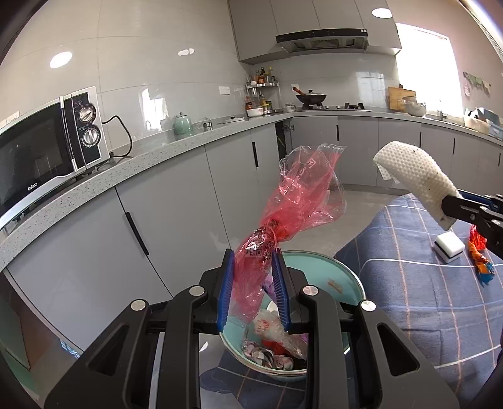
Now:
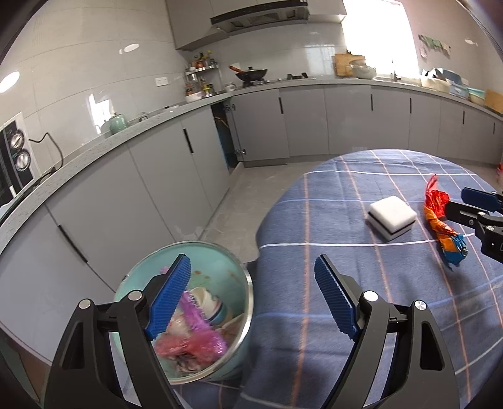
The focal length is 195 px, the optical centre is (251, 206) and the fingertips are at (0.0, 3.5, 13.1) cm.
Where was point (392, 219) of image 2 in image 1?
[451, 247]
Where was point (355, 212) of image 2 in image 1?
[425, 241]
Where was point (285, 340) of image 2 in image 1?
[399, 322]
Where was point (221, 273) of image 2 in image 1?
[322, 281]
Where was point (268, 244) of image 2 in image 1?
[373, 258]
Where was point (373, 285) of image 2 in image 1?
[441, 290]
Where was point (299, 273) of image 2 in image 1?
[399, 280]
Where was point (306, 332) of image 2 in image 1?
[409, 317]
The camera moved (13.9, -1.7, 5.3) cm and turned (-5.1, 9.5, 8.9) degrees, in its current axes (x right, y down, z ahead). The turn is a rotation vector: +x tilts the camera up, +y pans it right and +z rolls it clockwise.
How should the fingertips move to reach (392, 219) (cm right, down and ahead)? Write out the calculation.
Same point in image 1: (451, 247)
Lens distortion: too large to triangulate
Depth by eye ~ 19.9 cm
Right of the camera ~ 17.9 cm
Down from the camera ~ 1.6 cm
From the fingertips = (right, down, depth) - fingertips = (17.9, 1.6, 19.9) - (0.0, 3.5, 13.1) = (17.9, -1.9, 6.8) cm
Would the fingertips close on that exact spot? no
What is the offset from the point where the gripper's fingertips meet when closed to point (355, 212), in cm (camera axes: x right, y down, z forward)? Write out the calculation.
Same point in image 1: (425, 241)
Lens distortion: too large to triangulate
Depth by eye ~ 25.7 cm
Right of the camera ~ 15.2 cm
Down from the camera ~ 0.8 cm
From the fingertips = (right, down, depth) - fingertips = (15.2, 0.8, 25.7) - (0.0, 3.5, 13.1) = (15.2, -2.7, 12.6) cm
Would the fingertips close on that exact spot? no
